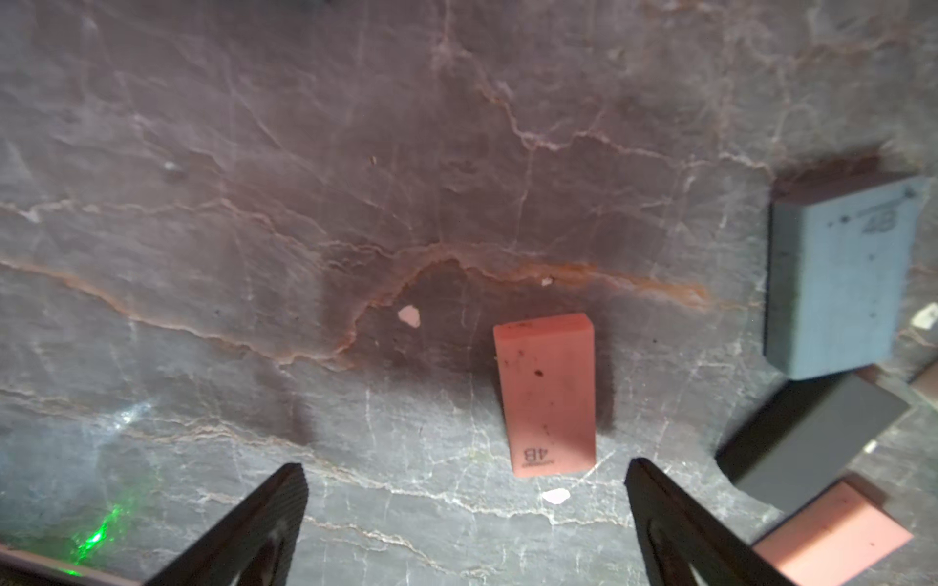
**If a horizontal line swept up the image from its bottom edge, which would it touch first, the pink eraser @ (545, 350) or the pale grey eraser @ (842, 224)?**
The pink eraser

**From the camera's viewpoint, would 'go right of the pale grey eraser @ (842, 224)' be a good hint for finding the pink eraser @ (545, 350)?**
No

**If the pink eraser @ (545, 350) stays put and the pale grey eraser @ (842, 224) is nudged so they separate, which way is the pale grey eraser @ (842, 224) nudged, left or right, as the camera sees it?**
Right

